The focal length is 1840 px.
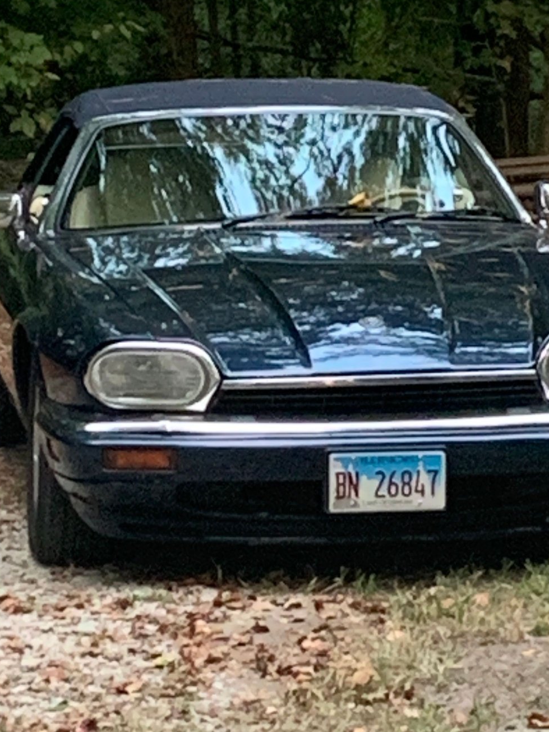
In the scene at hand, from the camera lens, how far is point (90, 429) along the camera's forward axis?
17.3 ft

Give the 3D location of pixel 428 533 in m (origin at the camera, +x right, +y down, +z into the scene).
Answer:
(0.46, 0.50, 5.44)

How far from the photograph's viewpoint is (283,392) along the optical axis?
5239mm

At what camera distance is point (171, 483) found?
5.26 metres

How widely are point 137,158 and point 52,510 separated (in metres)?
1.48

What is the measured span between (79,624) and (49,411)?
0.66 m

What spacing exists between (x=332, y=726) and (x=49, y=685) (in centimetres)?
83

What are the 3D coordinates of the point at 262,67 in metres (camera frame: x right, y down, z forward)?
(-0.17, -4.11, 25.32)

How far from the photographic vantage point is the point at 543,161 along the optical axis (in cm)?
1596

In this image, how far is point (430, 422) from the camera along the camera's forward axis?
5271 mm

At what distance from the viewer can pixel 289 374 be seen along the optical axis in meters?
5.20

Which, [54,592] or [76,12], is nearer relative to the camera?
[54,592]

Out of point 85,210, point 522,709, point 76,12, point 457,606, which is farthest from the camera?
point 76,12

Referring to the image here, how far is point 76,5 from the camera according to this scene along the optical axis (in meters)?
14.5

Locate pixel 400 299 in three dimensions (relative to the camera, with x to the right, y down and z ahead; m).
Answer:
(0.38, -0.20, 5.54)

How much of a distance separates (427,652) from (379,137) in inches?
95.3

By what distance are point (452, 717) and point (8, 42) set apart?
923 centimetres

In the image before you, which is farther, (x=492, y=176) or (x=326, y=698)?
(x=492, y=176)

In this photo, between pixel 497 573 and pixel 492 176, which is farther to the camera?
pixel 492 176

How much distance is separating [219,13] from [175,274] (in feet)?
78.2

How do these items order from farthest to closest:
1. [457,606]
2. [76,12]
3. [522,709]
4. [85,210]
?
[76,12], [85,210], [457,606], [522,709]

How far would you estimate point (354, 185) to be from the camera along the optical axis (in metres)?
6.50

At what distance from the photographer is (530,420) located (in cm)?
533
